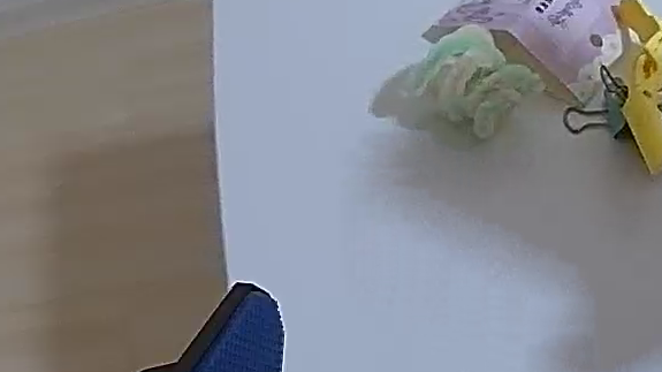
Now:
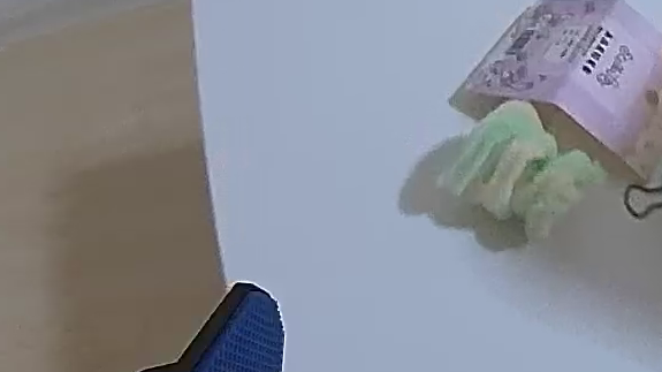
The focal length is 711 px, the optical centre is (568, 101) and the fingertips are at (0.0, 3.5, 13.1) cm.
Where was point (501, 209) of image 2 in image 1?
[454, 111]
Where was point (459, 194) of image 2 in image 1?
[422, 103]
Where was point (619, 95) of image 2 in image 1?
[567, 33]
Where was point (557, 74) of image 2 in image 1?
[514, 12]
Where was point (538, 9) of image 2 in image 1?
out of view
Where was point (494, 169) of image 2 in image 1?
[449, 74]
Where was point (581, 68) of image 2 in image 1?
[535, 8]
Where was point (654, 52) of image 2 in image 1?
[602, 5]
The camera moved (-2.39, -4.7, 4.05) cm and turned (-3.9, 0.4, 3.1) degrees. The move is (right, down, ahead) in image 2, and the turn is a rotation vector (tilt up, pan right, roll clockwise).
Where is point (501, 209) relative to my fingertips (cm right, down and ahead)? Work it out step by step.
In image 1: (454, 111)
Lens distortion: small
With the camera's turn undone = (454, 111) rotated by (3.9, -0.4, -3.1) degrees = (448, 69)
Parallax in y = 69 − 209 = -140 px
Pixels from centre = 69 − 101 = -32 px
Depth = (focal length × move down − pixels from centre × move ahead) ÷ parallax = (711 × (-4.7) − (-32) × 4.05) ÷ (-140) = (-3341.7 − (-129.6)) ÷ (-140) = -3212.1 ÷ (-140) = 22.9 cm
Right of the camera = (x − centre x) × depth ÷ focal length = (501 − 568) × 22.9 ÷ 711 = -2.2 cm
Down from the camera = (y − centre y) × depth ÷ focal length = (209 − 101) × 22.9 ÷ 711 = 3.5 cm
Offset = (right, down, depth) − fingertips = (-2.2, 3.5, 22.9) − (0.0, 3.5, 13.1) = (-2.2, 0.0, 9.8) cm
Between the fingers? no
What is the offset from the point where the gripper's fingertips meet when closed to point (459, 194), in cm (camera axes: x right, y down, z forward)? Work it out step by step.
In image 1: (422, 103)
Lens distortion: small
With the camera's turn undone = (422, 103) rotated by (3.9, -0.4, -3.1) degrees = (416, 63)
Parallax in y = 63 − 194 = -131 px
Pixels from centre = 63 − 101 = -38 px
Depth = (focal length × move down − pixels from centre × move ahead) ÷ parallax = (711 × (-4.7) − (-38) × 4.05) ÷ (-131) = (-3341.7 − (-153.9)) ÷ (-131) = -3187.8 ÷ (-131) = 24.3 cm
Right of the camera = (x − centre x) × depth ÷ focal length = (459 − 568) × 24.3 ÷ 711 = -3.7 cm
Down from the camera = (y − centre y) × depth ÷ focal length = (194 − 101) × 24.3 ÷ 711 = 3.2 cm
Offset = (right, down, depth) − fingertips = (-3.7, 3.2, 24.3) − (0.0, 3.5, 13.1) = (-3.7, -0.3, 11.2) cm
Between the fingers? no
